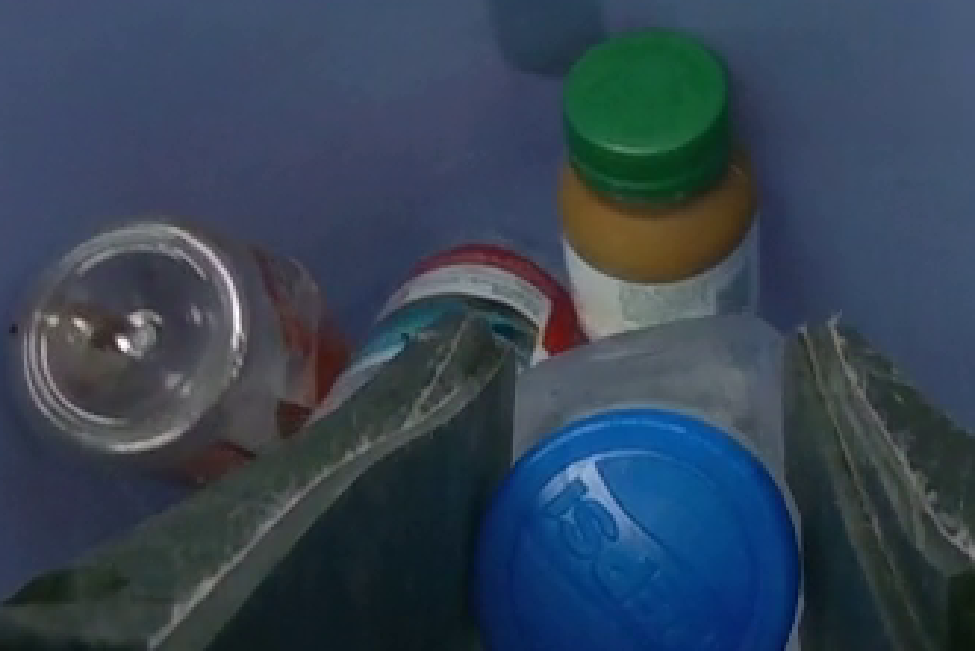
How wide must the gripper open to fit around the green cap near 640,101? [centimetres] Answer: 3.8 cm.
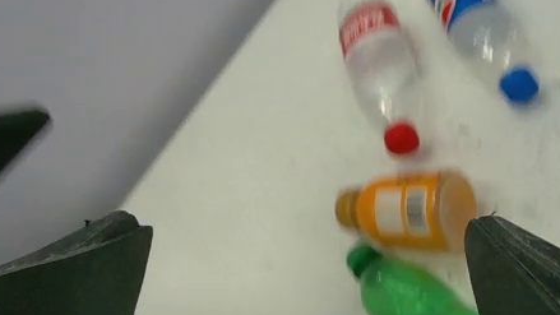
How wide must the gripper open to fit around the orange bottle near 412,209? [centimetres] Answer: 5.9 cm.
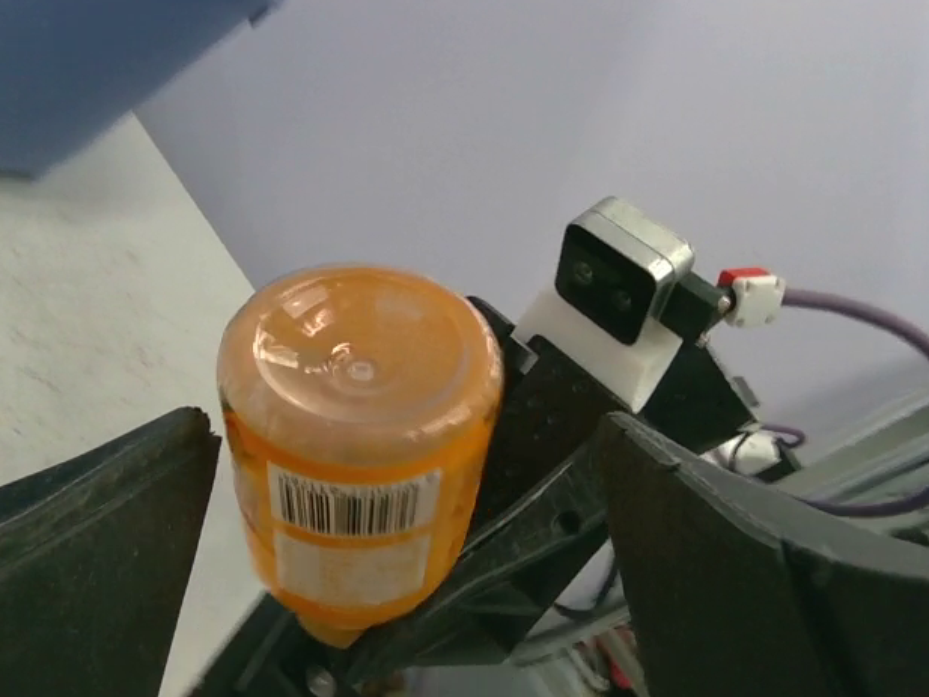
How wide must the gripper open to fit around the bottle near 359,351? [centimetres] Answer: 5.1 cm.
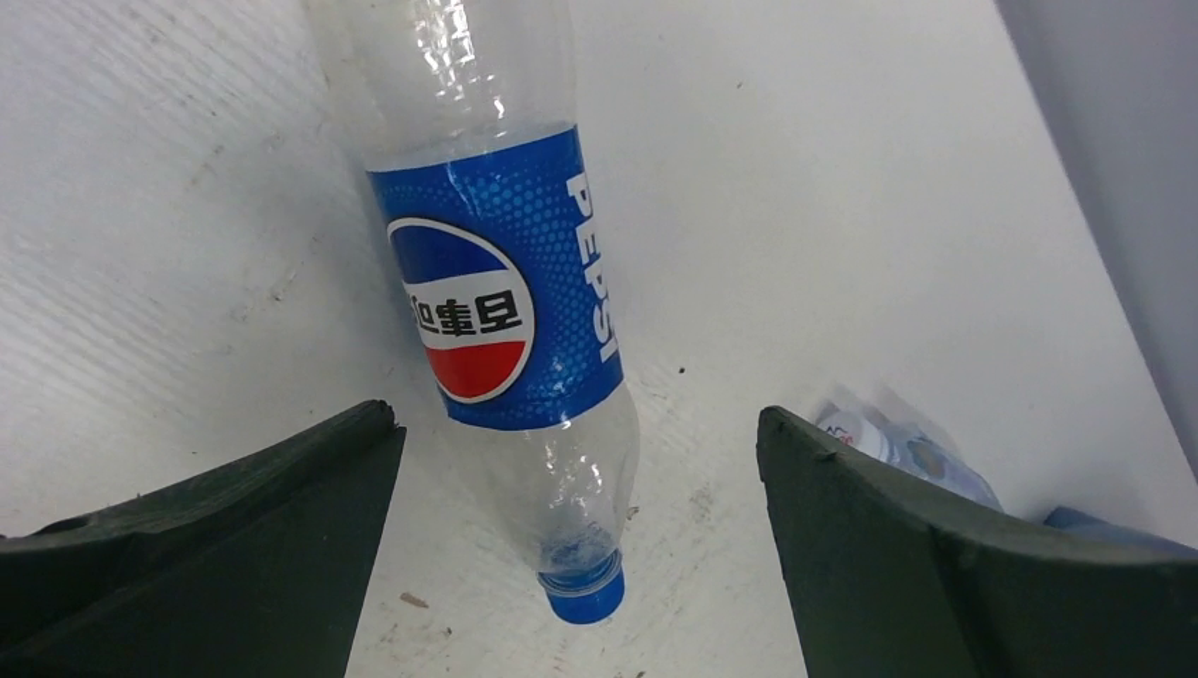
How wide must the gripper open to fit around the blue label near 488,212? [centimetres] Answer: 5.2 cm.
